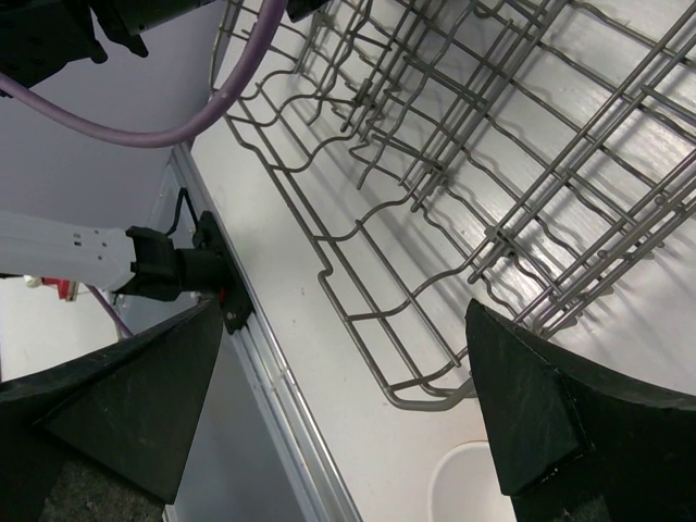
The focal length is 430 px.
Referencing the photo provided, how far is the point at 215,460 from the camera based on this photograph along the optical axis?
0.67m

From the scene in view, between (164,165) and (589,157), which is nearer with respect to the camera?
(589,157)

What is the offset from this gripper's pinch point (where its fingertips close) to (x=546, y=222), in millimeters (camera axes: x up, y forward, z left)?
(43, 143, -136)

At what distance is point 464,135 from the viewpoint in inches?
13.23

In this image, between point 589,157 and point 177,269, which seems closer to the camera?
point 589,157

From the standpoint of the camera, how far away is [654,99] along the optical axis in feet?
0.81

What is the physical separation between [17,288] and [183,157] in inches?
51.51

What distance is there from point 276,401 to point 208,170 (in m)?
0.39

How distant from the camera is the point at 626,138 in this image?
0.843 ft

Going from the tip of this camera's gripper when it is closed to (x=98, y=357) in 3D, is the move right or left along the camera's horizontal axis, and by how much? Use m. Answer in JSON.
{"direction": "left", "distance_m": 0.052}

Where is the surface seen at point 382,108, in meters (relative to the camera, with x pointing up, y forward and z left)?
(0.143, 0.405, -0.025)

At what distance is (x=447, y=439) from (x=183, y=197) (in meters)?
0.61

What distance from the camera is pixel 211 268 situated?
1.985 ft

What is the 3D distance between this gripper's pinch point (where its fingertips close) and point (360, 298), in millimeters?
282

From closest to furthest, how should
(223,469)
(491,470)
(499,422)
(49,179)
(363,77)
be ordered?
(499,422)
(491,470)
(363,77)
(223,469)
(49,179)

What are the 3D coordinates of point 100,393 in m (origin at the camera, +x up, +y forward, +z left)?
(-0.026, 0.081, 0.049)

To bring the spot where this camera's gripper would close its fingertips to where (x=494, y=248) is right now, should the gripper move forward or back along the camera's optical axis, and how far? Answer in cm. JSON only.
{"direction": "forward", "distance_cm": 16.8}

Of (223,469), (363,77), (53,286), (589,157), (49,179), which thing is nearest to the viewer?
(589,157)

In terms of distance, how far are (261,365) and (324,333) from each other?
0.471 feet

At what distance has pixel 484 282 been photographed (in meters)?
0.33

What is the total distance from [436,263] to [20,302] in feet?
6.00

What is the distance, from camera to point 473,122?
334mm

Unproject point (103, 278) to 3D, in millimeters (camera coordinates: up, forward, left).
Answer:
(-24, 493, 293)

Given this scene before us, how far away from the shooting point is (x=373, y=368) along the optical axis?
29.2 cm

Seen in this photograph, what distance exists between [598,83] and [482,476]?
27.4 centimetres

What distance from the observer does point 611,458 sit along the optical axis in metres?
0.06

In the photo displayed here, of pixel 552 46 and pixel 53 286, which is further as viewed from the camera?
pixel 53 286
